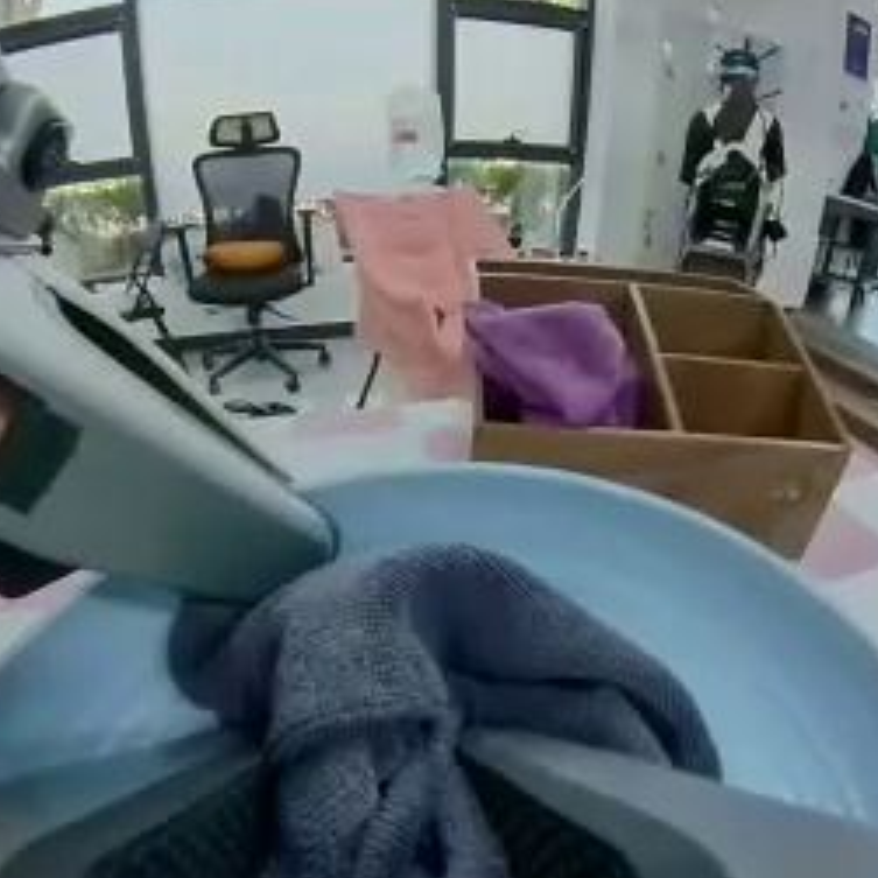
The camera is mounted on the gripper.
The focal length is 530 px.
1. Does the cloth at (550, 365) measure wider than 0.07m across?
No
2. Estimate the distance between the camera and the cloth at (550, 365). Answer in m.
0.226m
